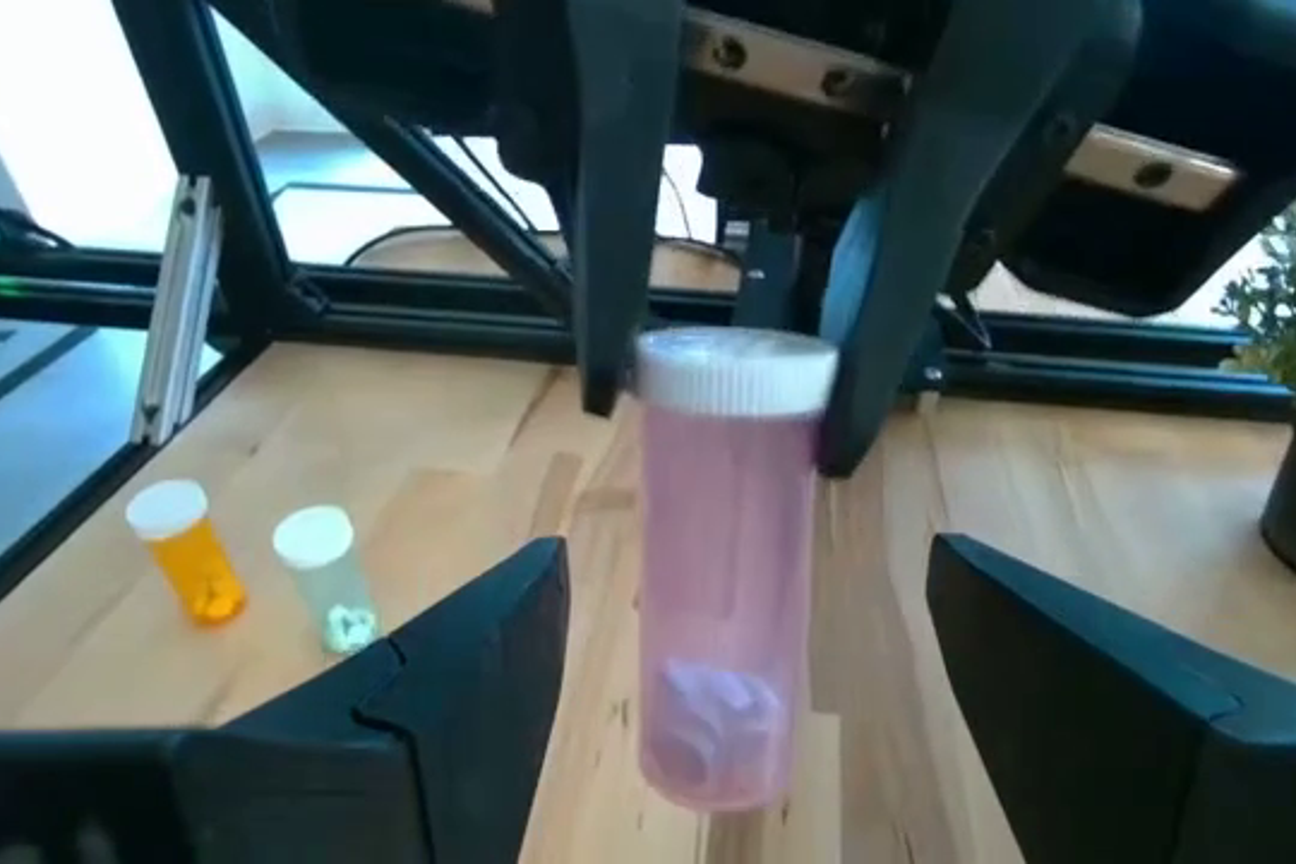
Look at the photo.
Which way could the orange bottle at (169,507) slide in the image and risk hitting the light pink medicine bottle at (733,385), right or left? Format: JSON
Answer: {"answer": "right"}
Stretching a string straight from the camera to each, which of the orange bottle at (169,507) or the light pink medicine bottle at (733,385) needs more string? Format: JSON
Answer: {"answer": "the orange bottle"}
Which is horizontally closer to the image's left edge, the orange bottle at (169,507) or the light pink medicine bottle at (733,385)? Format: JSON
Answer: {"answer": "the orange bottle"}
